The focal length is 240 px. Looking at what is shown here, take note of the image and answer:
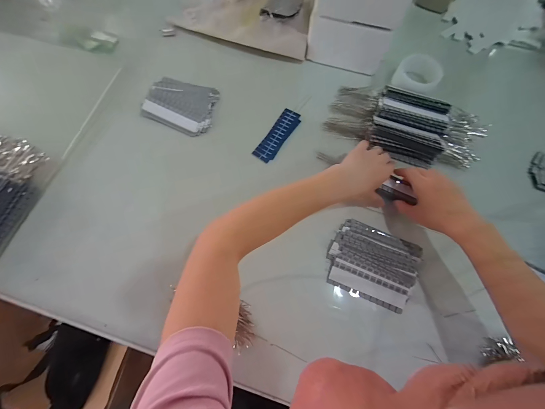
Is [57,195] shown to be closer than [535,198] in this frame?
Yes

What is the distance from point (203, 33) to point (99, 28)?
0.348 metres

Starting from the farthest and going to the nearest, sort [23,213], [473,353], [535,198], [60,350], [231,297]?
[60,350]
[535,198]
[23,213]
[473,353]
[231,297]

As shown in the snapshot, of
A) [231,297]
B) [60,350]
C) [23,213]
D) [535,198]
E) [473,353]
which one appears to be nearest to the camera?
[231,297]

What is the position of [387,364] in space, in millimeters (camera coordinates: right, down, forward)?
(190, 264, 398)

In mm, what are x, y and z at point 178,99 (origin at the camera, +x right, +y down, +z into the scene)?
(-202, -224, 513)

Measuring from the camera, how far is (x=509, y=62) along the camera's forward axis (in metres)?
0.657

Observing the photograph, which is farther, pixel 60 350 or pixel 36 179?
pixel 60 350

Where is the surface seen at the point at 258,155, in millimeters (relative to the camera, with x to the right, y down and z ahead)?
(-28, -99, 485)

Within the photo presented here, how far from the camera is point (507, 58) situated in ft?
2.168

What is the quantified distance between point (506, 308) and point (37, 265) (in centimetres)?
71.7

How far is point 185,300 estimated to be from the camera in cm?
24.4

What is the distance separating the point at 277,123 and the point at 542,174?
0.543 m

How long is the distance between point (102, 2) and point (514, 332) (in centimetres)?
113.0

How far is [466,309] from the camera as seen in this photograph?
39.7 cm

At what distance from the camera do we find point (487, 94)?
834 mm

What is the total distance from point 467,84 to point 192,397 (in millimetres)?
1188

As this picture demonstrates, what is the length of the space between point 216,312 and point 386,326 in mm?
313

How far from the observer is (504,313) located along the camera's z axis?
326 millimetres

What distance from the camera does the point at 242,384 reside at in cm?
35.1

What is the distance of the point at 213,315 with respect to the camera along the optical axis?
0.244 metres

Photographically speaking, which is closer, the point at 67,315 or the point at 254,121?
the point at 67,315

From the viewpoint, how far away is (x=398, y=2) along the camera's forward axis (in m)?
0.431
